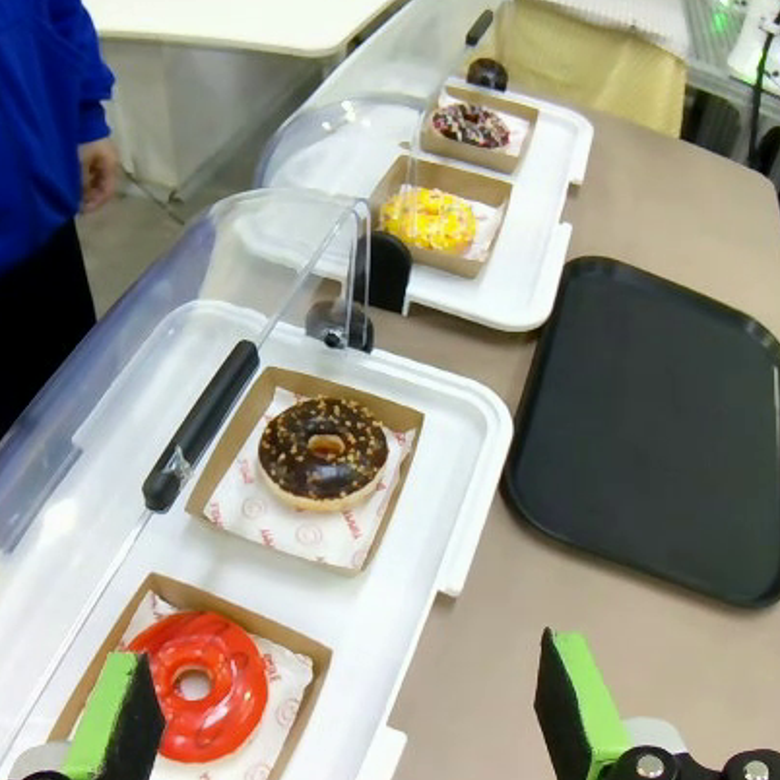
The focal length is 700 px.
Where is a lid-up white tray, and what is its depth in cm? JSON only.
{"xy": [367, 616], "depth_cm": 45.6}
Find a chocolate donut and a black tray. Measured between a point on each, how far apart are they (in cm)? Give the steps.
Chocolate donut: at (325, 447), depth ≈ 50.9 cm
Black tray: at (652, 460), depth ≈ 53.3 cm
Offset across the image ≈ 27.6 cm
Depth offset = 53.3 - 50.9 = 2.4 cm
Straight-line distance = sqrt(offset across the image^2 + depth offset^2) = sqrt(27.6^2 + 2.4^2) = 27.7 cm
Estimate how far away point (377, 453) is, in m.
0.505
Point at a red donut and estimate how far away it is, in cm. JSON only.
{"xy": [191, 641], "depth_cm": 41.1}
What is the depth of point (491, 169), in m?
0.756
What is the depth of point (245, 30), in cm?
102.1
